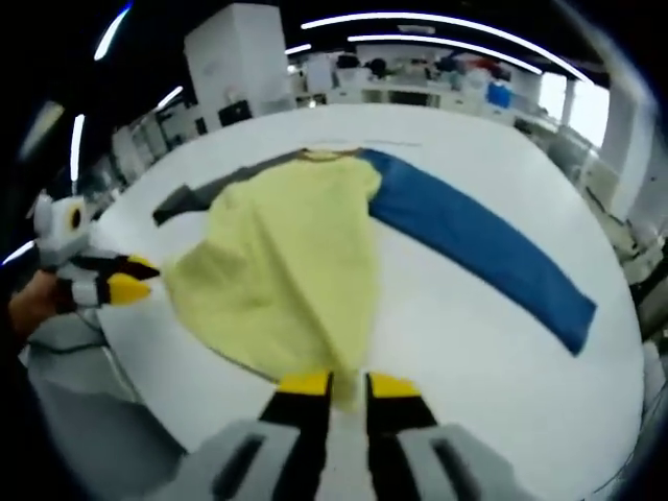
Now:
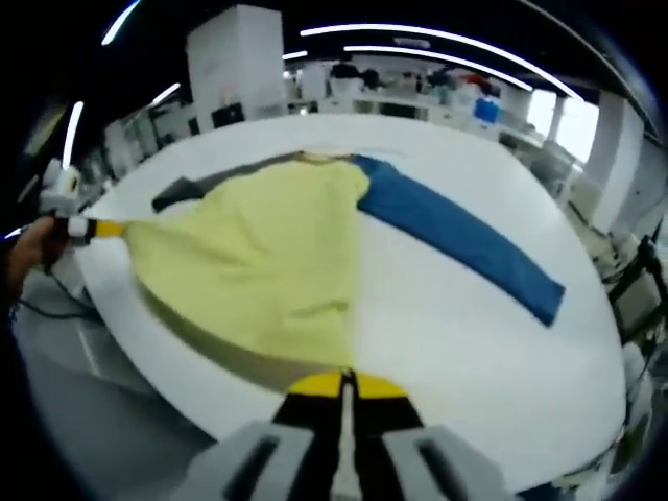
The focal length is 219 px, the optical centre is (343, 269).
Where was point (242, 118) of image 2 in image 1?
[250, 115]
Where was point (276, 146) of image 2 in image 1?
[280, 144]
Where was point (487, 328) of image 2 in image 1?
[509, 359]
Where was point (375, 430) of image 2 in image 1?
on the gripper
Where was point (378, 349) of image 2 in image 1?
hidden
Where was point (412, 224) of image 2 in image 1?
[428, 232]
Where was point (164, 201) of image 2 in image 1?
[165, 214]
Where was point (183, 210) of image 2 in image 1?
[185, 221]
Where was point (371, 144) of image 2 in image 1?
[380, 136]
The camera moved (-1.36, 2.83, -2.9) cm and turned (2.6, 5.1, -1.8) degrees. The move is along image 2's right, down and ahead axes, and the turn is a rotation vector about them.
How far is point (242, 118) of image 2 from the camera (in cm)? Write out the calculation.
Match in image 1: (250, 115)
Lens distortion: too large to triangulate
Depth by eye ~ 201.4 cm
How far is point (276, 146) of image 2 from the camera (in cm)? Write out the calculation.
Match in image 1: (280, 144)
Lens distortion: too large to triangulate
Depth by eye ~ 53.0 cm
